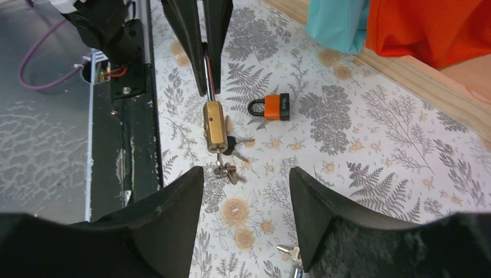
est. length of the small orange padlock:
0.073 metres
the small orange padlock measured width:
0.042 metres
measured depth of the small orange padlock:
0.423 metres
